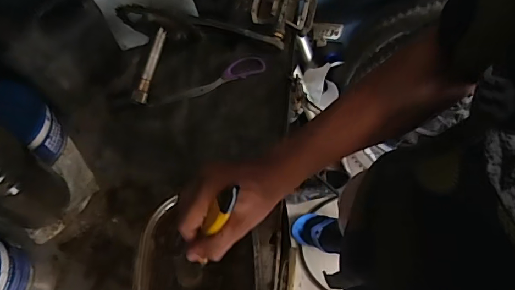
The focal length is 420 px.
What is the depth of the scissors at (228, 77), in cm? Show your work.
Opposite edges: (149, 106), (264, 60)
True span across the view ≈ 19.6 cm
Span in the image = √((264 - 149)² + (106 - 60)²) = 124 px
Depth = focal length · true span / span in the image = 420 · 19.6 / 124 = 66.4 cm
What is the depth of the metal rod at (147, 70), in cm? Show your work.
Opposite edges: (161, 26), (138, 104)
True span across the view ≈ 11.9 cm
Span in the image = √((161 - 138)² + (104 - 26)²) = 81 px
Depth = focal length · true span / span in the image = 420 · 11.9 / 81 = 61.7 cm
